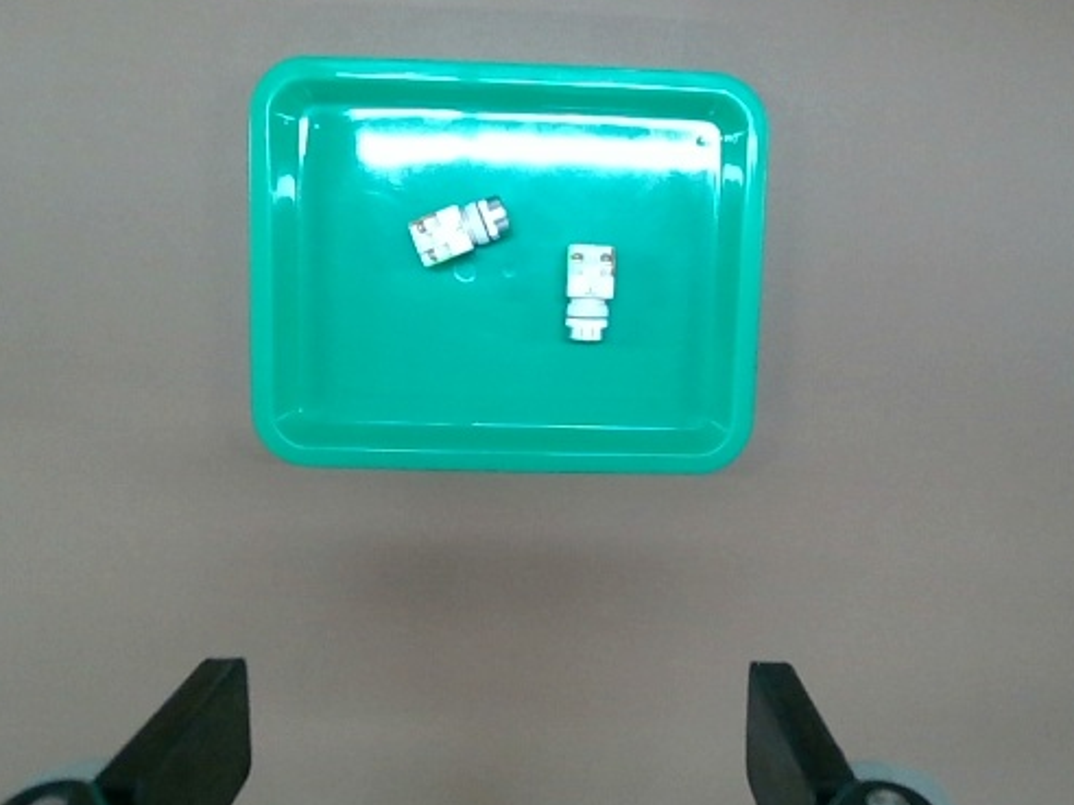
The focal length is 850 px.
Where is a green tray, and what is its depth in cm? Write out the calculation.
Location: (389, 361)
Edge pixels: (253, 261), (761, 272)
Apparent span = √((761 − 253)² + (272 − 261)²) = 508 px
Real span ≈ 33.0 cm
Depth = focal length × real span ÷ apparent span = 850 × 33.0 ÷ 508 = 55.2 cm
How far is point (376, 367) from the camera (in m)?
0.58
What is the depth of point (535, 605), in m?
0.61
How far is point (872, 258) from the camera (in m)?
0.59
